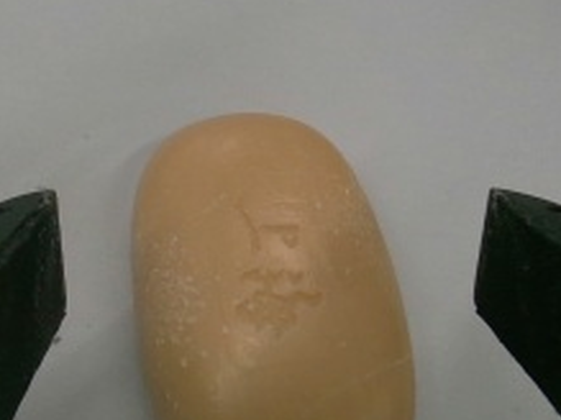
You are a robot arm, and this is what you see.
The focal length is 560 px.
**Question:** which is deeper the point at (462,272) or the point at (534,39)
**Answer:** the point at (534,39)

**Question:** The point at (262,213) — depth?
**Answer:** 12.1 centimetres

**Question:** Which of the point at (390,55) and the point at (464,323) is at the front, depth-wise?
**Answer:** the point at (464,323)

**Question:** Give me the range from the camera to the point at (75,316).
**Answer:** 12.8 centimetres

